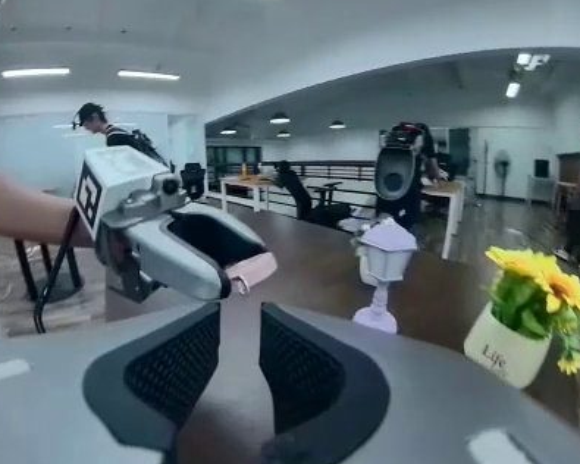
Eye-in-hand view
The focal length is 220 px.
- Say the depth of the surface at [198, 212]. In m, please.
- 0.219 metres
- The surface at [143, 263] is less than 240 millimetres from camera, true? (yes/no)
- yes
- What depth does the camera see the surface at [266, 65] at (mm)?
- 3202 millimetres
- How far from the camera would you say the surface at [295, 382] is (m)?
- 0.091 metres
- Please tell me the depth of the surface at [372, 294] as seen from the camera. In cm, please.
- 49.8 centimetres
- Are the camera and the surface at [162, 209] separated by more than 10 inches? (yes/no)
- no
